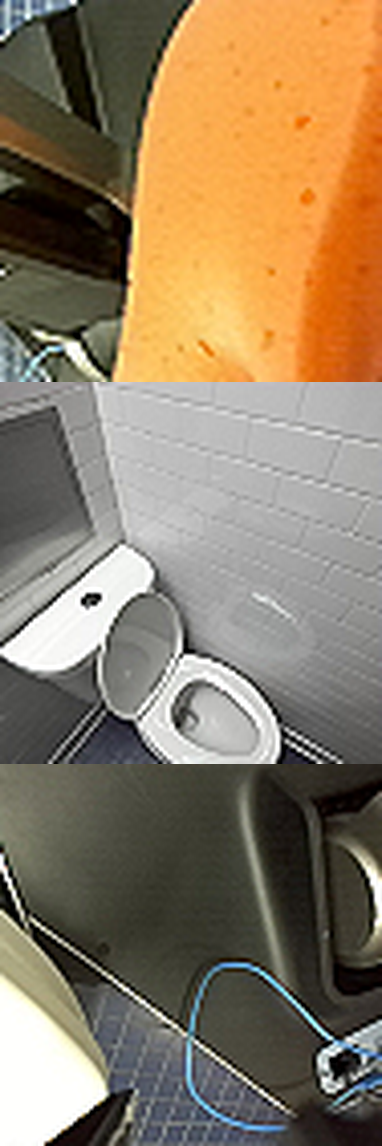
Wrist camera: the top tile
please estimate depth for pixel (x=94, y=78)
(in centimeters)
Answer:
49 centimeters
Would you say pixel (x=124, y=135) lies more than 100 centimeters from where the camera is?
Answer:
No
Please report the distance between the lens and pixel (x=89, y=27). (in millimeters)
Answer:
496 millimeters
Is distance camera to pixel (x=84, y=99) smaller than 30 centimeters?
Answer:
No
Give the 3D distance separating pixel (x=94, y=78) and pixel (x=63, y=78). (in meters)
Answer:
0.03 meters
